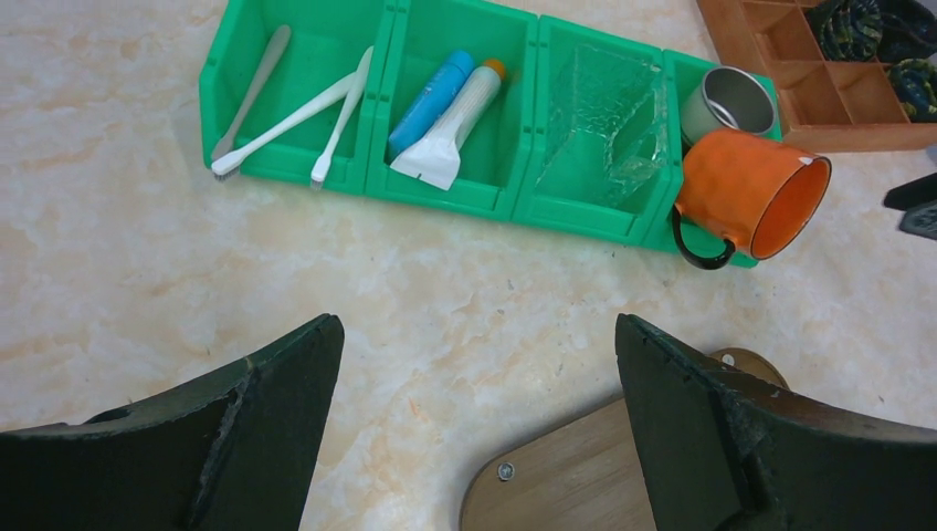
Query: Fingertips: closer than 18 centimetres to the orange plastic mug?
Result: no
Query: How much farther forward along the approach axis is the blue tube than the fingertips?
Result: 30.6 centimetres
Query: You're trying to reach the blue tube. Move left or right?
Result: left
